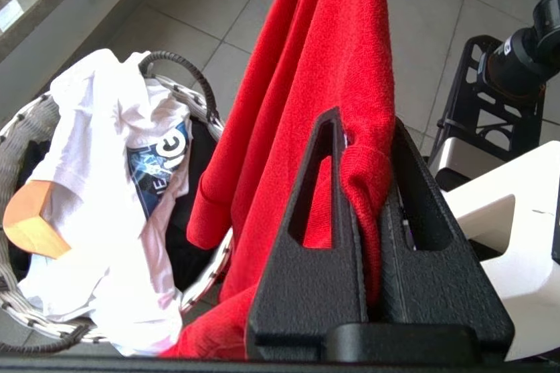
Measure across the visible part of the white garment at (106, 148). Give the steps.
True size ≈ 40.0 cm
Edges: (99, 328), (111, 52)
Apparent size = √((111 − 99)² + (328 − 52)²) = 276 px
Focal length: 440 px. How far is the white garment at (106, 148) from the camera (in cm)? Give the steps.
Depth = focal length × true size ÷ apparent size = 440 × 40.0 ÷ 276 = 63.8 cm
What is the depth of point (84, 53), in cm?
101.8
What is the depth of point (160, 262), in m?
0.602
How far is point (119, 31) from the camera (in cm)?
110.7
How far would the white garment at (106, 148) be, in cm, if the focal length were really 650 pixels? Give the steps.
Depth = focal length × true size ÷ apparent size = 650 × 40.0 ÷ 276 = 94.2 cm
